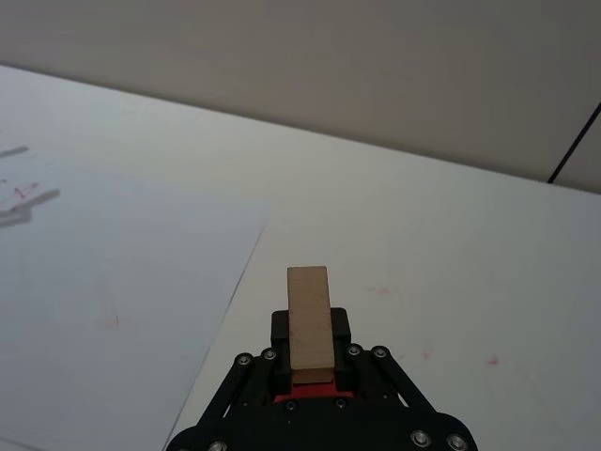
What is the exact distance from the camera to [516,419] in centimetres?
21.0

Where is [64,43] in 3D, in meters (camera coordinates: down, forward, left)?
(-0.212, 0.427, 0.273)

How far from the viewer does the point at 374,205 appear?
13.21 inches

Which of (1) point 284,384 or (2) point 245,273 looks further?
(2) point 245,273

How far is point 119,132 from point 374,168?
10.47 inches

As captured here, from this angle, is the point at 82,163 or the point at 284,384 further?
the point at 82,163

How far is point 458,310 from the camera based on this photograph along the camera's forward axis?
0.259m

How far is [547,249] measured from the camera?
12.17 inches

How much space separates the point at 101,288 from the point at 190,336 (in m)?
0.075

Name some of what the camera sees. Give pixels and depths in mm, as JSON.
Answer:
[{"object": "stamp", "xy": [310, 321], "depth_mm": 156}]

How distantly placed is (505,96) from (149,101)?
375 mm

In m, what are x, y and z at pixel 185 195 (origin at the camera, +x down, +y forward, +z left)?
(-0.026, 0.326, 0.100)

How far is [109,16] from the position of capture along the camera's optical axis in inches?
15.18

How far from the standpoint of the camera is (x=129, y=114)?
1.342 ft

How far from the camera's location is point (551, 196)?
35.4 cm

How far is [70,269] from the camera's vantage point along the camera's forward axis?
0.262 metres

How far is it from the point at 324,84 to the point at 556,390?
31.3 cm
